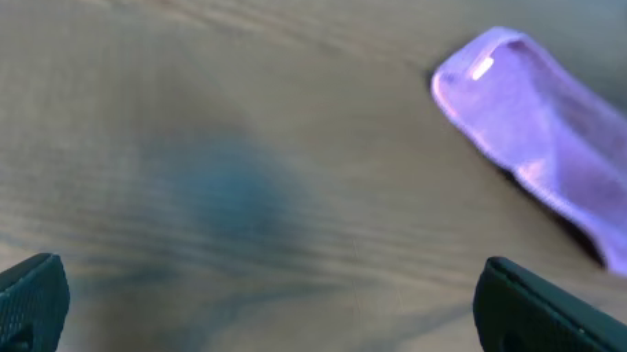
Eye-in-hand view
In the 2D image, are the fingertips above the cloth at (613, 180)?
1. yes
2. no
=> 2. no
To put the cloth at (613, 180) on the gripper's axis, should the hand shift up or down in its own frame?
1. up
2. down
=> 2. down
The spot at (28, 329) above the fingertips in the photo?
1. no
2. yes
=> 1. no
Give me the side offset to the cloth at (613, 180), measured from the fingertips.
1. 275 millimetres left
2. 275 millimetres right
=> 2. 275 millimetres right
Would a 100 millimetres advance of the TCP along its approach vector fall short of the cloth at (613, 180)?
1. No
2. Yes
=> 2. Yes
